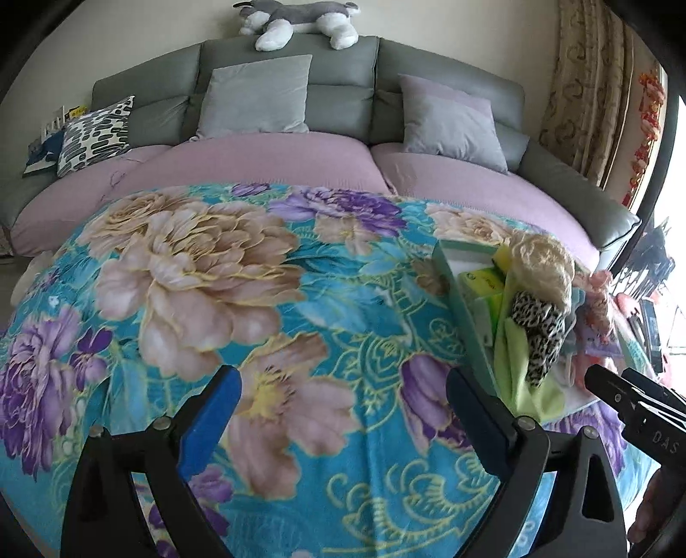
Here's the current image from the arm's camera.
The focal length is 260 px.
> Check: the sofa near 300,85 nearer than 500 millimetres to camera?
No.
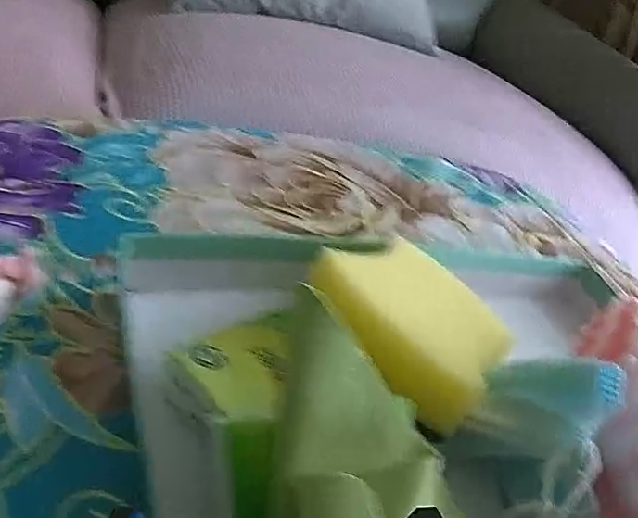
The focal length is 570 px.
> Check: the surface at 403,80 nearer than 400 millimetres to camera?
No.
